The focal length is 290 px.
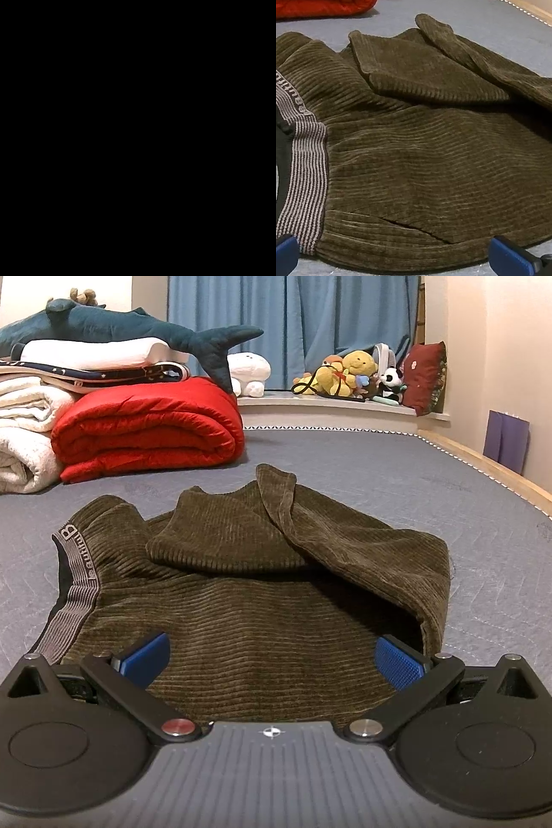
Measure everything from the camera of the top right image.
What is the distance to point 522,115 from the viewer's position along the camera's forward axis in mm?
440

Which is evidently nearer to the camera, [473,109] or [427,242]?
[427,242]

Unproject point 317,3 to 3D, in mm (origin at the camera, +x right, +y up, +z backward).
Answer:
(-266, 394, -741)

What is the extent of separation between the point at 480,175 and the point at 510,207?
0.050m

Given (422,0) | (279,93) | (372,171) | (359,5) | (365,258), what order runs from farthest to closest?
(422,0) > (359,5) > (279,93) > (372,171) > (365,258)

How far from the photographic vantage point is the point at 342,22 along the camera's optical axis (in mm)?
756

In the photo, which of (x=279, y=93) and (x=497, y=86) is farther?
(x=497, y=86)

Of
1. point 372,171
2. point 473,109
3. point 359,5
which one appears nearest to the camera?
point 372,171

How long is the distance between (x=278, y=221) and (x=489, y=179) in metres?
0.220

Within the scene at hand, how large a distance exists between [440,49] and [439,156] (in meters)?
0.287

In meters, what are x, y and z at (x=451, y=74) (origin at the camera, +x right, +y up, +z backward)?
(0.059, 0.100, -0.449)

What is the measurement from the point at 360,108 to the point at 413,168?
119mm

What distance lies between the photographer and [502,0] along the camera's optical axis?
56.88 inches

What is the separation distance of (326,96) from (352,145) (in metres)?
0.089

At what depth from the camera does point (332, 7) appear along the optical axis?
2.502 ft

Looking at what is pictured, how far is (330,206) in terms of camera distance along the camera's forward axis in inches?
9.93

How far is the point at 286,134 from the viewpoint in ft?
1.041

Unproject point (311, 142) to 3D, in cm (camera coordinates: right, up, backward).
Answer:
(-11.4, -0.4, -30.9)

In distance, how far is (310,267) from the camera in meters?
0.221

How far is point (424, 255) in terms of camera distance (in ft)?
0.776

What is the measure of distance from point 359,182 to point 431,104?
169 millimetres

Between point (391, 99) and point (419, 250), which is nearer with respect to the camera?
point (419, 250)

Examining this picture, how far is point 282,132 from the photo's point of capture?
323mm
